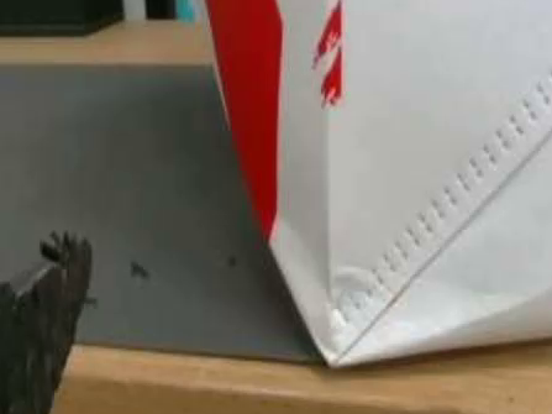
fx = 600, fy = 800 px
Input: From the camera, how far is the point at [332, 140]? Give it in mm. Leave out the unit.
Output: 190
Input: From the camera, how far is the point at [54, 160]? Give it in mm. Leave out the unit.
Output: 398
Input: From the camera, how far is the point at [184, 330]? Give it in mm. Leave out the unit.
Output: 226
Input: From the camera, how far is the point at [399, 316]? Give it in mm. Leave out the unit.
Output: 197
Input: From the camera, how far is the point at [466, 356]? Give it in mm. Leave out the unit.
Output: 201
